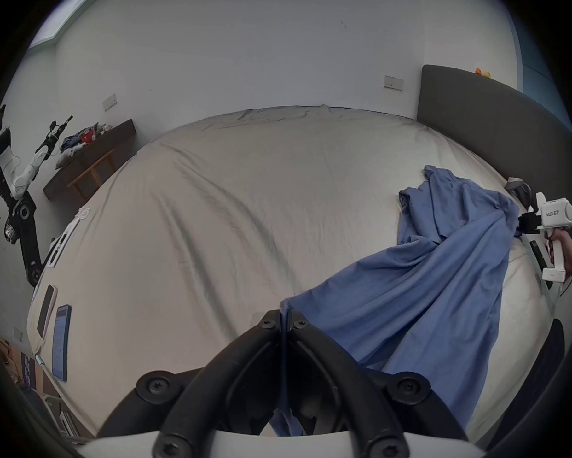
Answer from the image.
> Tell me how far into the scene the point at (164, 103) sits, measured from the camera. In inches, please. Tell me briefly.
The estimated depth of the point at (164, 103) from the camera is 34.5 inches.
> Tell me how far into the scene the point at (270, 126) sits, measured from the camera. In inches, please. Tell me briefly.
The estimated depth of the point at (270, 126) from the camera is 25.7 inches.
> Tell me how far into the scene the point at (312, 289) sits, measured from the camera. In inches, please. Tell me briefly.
The estimated depth of the point at (312, 289) from the camera is 6.9 inches.
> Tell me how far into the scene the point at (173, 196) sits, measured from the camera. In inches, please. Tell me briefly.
The estimated depth of the point at (173, 196) from the camera is 13.4 inches.
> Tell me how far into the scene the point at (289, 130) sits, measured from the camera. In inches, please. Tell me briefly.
The estimated depth of the point at (289, 130) from the camera is 23.7 inches.
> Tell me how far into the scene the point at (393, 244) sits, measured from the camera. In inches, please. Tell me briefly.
The estimated depth of the point at (393, 244) from the camera is 8.7 inches.
